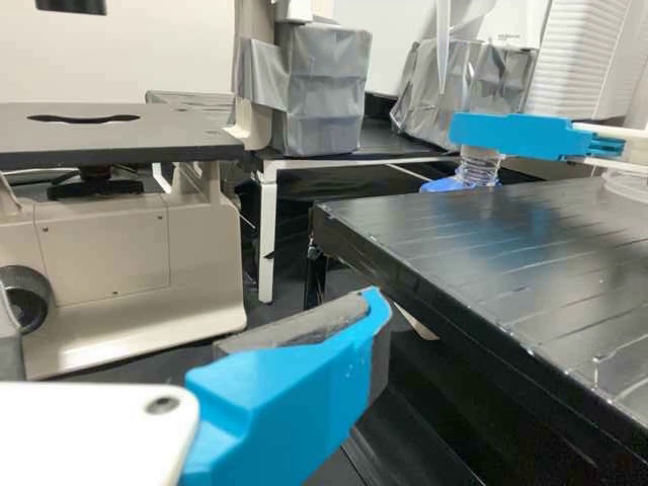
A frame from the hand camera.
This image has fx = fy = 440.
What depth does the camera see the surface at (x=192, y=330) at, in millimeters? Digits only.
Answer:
397
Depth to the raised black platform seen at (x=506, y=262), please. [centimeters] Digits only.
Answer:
24.3
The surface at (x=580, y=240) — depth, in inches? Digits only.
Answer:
11.2
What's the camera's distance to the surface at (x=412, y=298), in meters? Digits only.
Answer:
0.227
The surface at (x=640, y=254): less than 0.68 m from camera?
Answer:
yes
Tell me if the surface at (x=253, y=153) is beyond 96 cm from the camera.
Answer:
no
